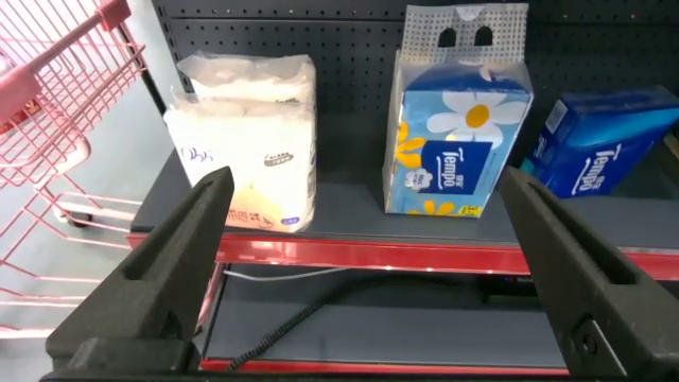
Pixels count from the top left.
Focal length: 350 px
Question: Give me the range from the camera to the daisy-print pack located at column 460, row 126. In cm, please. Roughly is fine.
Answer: 38

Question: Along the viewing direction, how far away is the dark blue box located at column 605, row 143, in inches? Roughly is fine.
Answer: 18

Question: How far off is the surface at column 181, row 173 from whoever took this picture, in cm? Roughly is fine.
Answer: 56

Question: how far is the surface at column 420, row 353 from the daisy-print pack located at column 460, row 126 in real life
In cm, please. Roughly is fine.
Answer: 58

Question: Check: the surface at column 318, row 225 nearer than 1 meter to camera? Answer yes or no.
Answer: yes

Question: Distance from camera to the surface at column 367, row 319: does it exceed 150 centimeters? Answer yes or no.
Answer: no

